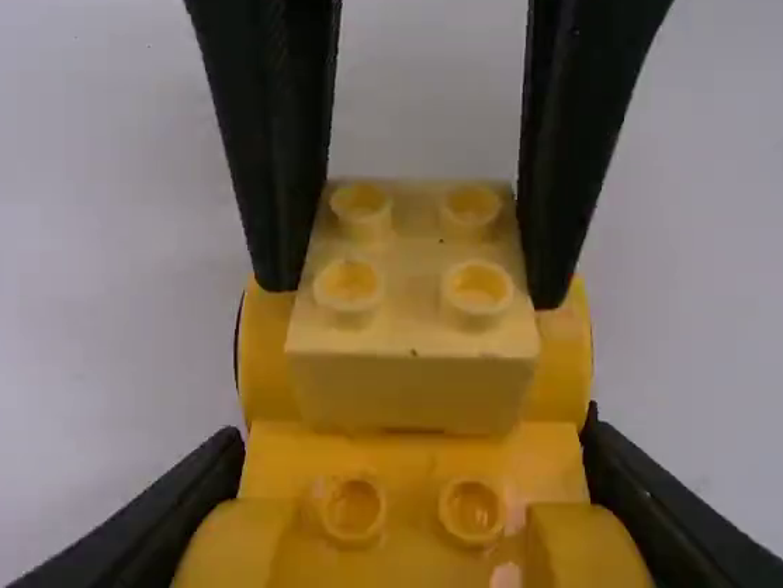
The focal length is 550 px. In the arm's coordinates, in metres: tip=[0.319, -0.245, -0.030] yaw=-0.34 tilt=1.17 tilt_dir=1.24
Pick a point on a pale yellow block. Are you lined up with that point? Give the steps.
Pale yellow block: at (413, 372)
Where the gripper would land if lowered vertically: (414, 455)
Gap right in the image ≈ 0.002 m
Gap up in the image ≈ -0.002 m
Image right, in the arm's axes = (cos(yaw), sin(yaw)) = (cos(-0.34), sin(-0.34)) = (0.943, -0.333)
Image up, in the arm's axes = (-sin(yaw), cos(yaw)) = (0.333, 0.943)
Move = gap right × image right + gap up × image up = 0.002 × (0.943, -0.333) + (-0.002) × (0.333, 0.943) = (0.001, -0.003) m
New position = tip + move = (0.319, -0.245) + (0.001, -0.003) = (0.320, -0.248) m
Length of the move = √(0.001² + (-0.003)²) = 0.003 m
Lined up (within 0.02 m)? 0.003 < 0.02, so yes
